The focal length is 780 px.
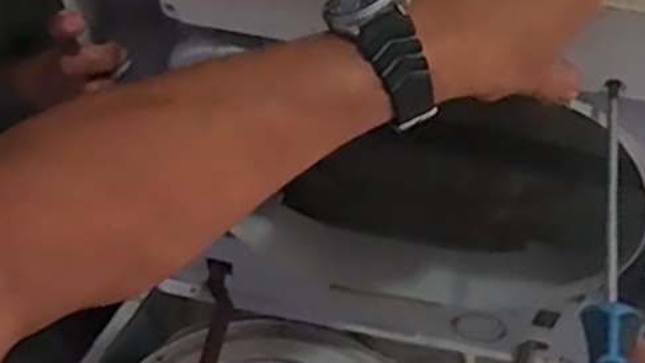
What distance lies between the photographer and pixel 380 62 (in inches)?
14.76

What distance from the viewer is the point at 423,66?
37.6 cm

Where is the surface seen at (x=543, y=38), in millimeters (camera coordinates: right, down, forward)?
(112, -72, 399)

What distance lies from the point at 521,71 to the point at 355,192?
36.8 cm

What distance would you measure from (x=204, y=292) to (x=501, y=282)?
12.75 inches

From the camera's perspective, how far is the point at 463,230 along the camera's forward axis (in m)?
0.768

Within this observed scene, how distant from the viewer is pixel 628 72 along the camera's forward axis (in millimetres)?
474

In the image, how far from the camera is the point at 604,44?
46.0 centimetres

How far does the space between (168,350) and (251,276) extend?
0.164 m

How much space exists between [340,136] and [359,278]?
0.400 meters

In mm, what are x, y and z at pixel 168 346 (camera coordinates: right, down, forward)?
(-178, 190, 892)

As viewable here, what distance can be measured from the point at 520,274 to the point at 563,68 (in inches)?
13.44

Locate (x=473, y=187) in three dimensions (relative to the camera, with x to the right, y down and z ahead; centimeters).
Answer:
(14.3, 0.6, 74.2)

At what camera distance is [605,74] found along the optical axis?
18.80 inches

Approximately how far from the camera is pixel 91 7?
0.581 metres

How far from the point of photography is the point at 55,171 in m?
0.337

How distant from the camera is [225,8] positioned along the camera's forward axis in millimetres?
501
